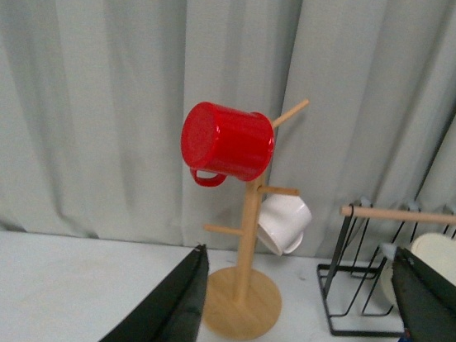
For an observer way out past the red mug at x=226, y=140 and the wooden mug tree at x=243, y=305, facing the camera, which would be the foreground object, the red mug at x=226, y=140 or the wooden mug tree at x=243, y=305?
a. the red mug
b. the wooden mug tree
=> b
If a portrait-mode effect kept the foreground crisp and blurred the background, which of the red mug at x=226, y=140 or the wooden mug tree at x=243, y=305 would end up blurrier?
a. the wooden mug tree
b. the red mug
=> a
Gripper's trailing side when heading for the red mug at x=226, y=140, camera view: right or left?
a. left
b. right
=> b
